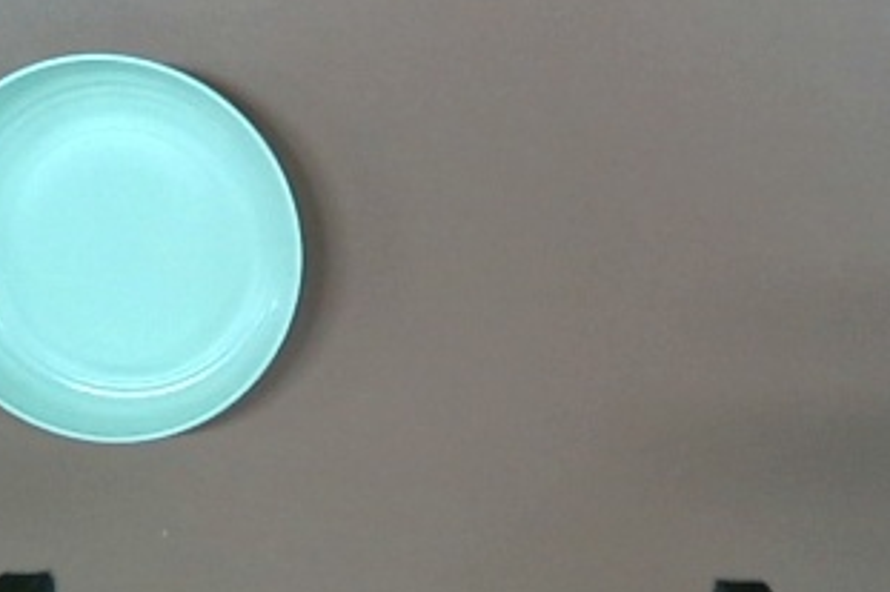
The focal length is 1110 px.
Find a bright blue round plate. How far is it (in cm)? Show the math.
Pixel: (107, 227)
Opposite edges: (107, 55), (107, 441)
Apparent size = 441 − 55 = 386 px
True size ≈ 19.9 cm
Distance from the camera = focal length × true size / apparent size = 1110 × 19.9 / 386 = 57.2 cm
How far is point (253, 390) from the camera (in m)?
0.588
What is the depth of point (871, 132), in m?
0.561
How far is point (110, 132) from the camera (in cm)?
56.6
